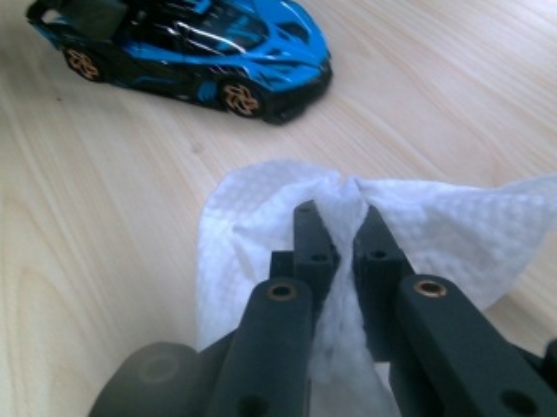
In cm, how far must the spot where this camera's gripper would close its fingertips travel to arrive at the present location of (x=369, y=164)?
6.4

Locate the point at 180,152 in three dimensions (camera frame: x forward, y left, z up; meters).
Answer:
(0.176, 0.045, 0.026)

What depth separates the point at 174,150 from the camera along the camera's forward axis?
0.177 metres

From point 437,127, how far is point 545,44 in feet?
0.325

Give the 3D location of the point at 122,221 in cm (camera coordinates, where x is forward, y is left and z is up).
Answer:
(15.6, 6.3, -0.5)

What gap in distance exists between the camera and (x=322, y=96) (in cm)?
19.1

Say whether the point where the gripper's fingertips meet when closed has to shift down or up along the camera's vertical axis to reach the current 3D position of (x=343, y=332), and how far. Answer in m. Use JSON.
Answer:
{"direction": "down", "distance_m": 0.019}

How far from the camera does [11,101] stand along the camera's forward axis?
20.5cm

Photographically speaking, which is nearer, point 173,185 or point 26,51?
point 173,185

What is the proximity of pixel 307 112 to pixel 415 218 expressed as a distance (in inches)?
4.13

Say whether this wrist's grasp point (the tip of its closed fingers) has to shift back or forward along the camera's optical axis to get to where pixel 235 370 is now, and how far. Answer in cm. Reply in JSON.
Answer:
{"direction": "back", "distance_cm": 6.1}

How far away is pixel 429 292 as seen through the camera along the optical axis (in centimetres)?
6.3

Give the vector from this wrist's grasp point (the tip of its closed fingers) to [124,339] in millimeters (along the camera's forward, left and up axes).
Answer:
(18, 66, -38)

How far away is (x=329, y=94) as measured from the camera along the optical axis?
0.191 m

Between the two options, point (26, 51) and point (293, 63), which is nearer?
point (293, 63)

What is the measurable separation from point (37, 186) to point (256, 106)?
0.103 m

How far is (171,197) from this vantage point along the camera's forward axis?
0.531ft

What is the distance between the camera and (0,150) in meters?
0.185

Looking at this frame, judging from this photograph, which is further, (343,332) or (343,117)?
(343,117)

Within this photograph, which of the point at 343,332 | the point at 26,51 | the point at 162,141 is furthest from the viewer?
the point at 26,51

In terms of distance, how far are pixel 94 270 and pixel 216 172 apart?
61mm

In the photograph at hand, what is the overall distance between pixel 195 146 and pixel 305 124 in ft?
0.172

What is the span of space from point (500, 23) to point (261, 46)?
5.87 inches

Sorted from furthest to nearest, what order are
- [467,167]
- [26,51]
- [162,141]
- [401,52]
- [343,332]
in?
[26,51] > [401,52] > [162,141] > [467,167] > [343,332]

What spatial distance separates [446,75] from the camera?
0.636 ft

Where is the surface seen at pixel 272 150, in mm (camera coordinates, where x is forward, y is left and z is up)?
(173, 3, 26)

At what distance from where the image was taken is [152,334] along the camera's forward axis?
12.9cm
